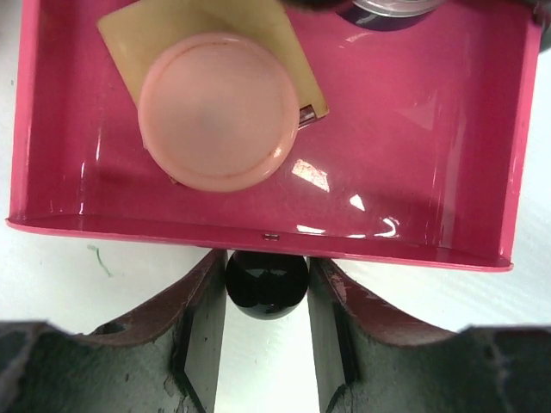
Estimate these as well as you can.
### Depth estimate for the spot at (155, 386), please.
The camera sees the spot at (155, 386) at a depth of 2.1 in.

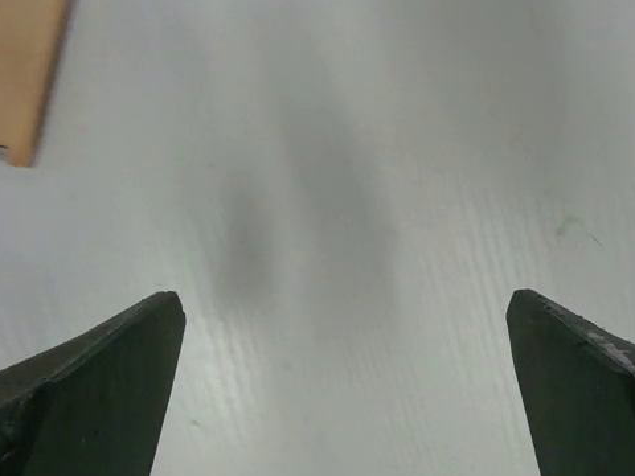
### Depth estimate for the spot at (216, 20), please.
The camera sees the spot at (216, 20) at a depth of 8.4 in.

